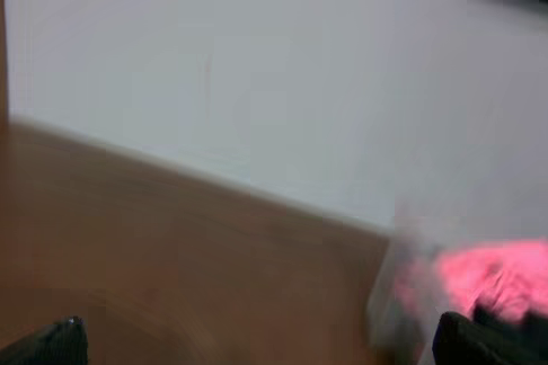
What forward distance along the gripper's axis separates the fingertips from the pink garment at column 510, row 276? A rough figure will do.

7 inches

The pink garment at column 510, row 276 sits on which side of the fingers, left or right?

right

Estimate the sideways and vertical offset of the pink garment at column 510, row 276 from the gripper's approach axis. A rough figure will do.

right by 9 inches, down by 5 inches

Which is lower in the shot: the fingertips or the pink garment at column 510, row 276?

the fingertips

